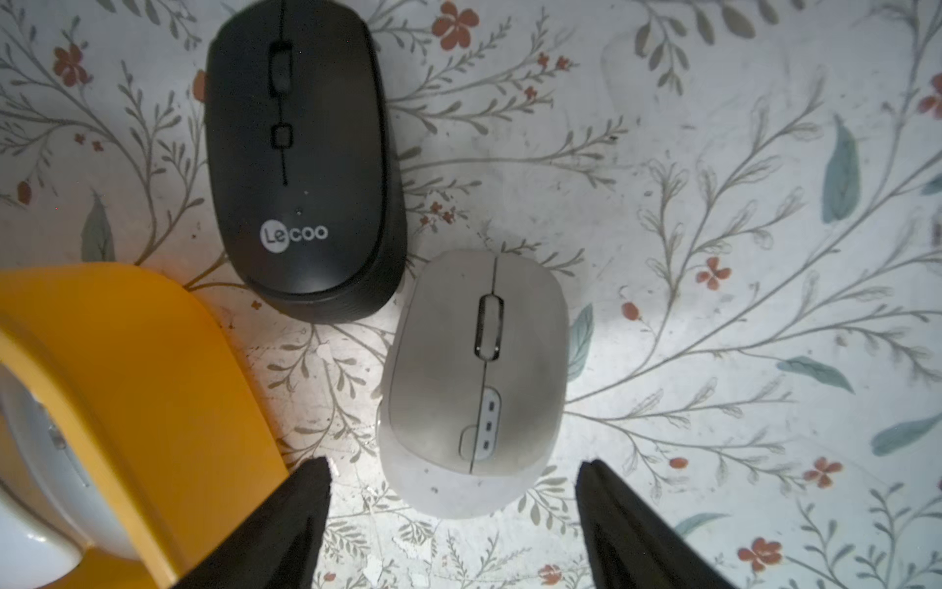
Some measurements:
<question>If the image were flipped only top to bottom, which side of the black mouse near <300, 153> would the grey mouse near <477, 376> be on, left or right?</question>
<answer>Right</answer>
<question>A pointer held at the grey mouse near <477, 376> should indicate the black mouse near <300, 153>. Which way in the image does it aim horizontally, right or left?</question>
<answer>Left</answer>
<question>With y measured downward from the top of the image, whose center has the higher y number, the grey mouse near <477, 376> or the black mouse near <300, 153>?</question>
<answer>The grey mouse</answer>
<question>Which of the grey mouse near <477, 376> or the black mouse near <300, 153> leaves more empty space between itself and the top of the image?</question>
<answer>The grey mouse</answer>
